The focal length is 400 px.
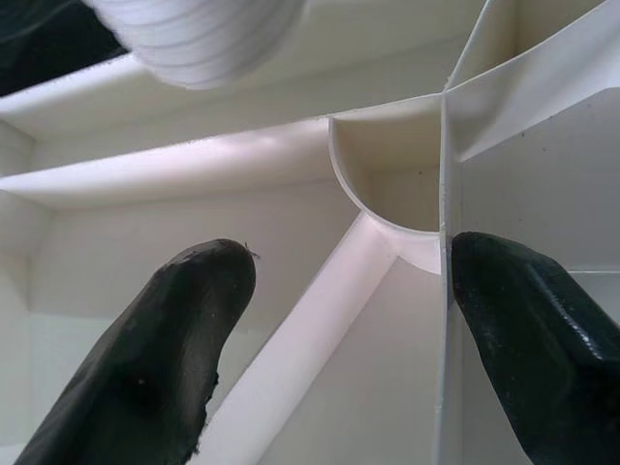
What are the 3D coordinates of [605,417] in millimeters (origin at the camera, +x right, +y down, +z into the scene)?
(41, 26, 55)

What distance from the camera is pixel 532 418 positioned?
2.60 inches

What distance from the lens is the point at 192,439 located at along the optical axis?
0.233 feet

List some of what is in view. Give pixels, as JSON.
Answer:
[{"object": "round socket wall", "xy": [387, 185]}]

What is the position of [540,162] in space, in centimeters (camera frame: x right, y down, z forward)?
(7.7, -2.4, 13.3)

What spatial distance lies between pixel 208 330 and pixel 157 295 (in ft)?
0.04

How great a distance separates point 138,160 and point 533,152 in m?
0.17

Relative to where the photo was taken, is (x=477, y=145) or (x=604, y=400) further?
(x=477, y=145)

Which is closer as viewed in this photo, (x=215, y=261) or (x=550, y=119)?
(x=215, y=261)

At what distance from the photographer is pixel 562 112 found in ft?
0.44

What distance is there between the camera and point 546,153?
0.13 metres

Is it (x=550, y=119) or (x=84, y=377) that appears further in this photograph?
(x=550, y=119)

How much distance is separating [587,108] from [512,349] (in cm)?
10.3

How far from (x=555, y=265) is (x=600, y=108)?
8.9cm

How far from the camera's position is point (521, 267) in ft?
0.24

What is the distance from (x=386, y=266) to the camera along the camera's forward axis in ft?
0.50

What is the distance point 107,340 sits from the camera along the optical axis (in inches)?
2.44

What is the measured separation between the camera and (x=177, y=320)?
65 millimetres
